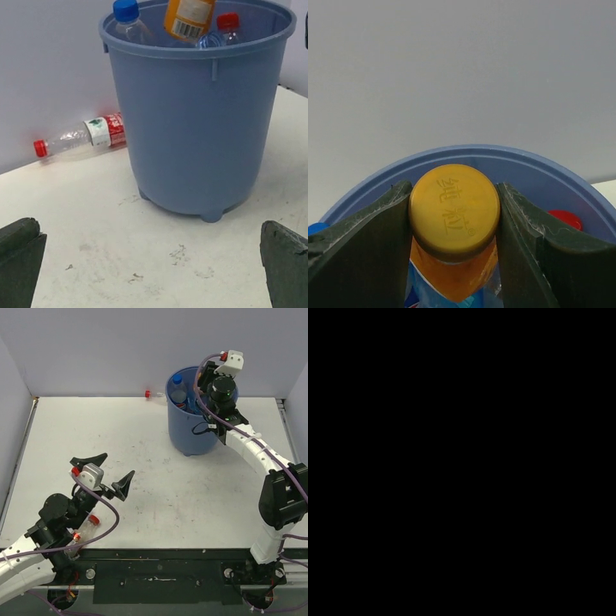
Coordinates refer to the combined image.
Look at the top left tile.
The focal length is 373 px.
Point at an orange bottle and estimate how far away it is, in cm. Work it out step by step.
Position in the image: (192, 5)
Opposite edges: (169, 0), (213, 10)
Apparent size = √((213 − 169)² + (10 − 0)²) = 45 px
Actual size ≈ 5.0 cm
Distance = focal length × actual size / apparent size = 373 × 5.0 / 45 = 41.4 cm
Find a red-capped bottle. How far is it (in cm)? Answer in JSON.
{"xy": [227, 24], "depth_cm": 54.1}
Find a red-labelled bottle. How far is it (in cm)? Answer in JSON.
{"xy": [83, 137], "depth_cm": 71.2}
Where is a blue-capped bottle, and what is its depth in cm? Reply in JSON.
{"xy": [126, 17], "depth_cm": 43.3}
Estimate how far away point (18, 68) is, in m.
0.620
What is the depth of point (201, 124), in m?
0.438
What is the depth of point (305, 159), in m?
0.679
